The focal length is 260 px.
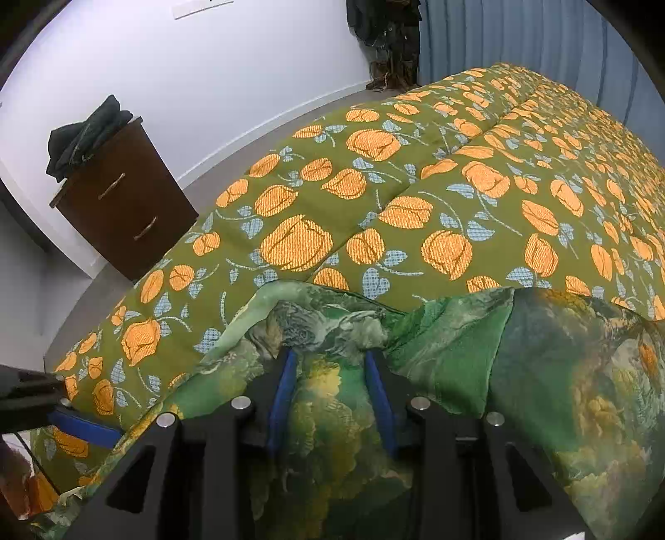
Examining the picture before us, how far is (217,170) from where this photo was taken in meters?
1.244

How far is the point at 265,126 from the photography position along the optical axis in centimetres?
133.8

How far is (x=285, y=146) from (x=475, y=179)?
18.1 centimetres

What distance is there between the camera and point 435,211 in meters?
0.166

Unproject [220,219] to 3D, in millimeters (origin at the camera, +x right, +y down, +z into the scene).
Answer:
(-94, -60, 209)

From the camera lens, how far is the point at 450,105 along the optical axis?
0.859 ft

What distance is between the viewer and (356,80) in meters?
1.480

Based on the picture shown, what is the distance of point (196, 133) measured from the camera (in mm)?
1083

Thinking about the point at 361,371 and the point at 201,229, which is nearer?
the point at 361,371

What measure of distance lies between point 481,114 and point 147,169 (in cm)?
91.6

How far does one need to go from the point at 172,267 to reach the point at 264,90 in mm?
1526

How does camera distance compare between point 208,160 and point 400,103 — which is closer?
point 400,103

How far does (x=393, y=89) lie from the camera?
1.509 m

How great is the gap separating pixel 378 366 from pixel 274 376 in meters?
0.039

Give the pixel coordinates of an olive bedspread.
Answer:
(415, 187)

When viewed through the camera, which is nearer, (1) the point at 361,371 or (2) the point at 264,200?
(1) the point at 361,371

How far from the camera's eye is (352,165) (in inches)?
8.18

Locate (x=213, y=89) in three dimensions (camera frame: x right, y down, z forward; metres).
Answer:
(-0.600, -1.058, 0.960)

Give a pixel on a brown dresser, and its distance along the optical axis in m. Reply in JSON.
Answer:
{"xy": [124, 199], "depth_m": 0.631}
